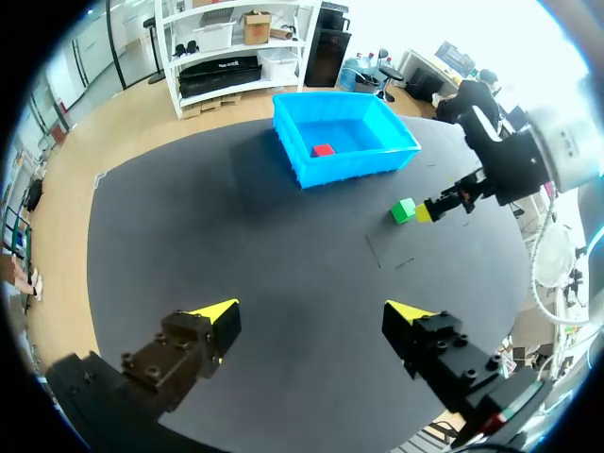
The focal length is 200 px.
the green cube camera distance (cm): 28.5
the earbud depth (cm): no earbud in view
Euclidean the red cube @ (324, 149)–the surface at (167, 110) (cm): 192.3
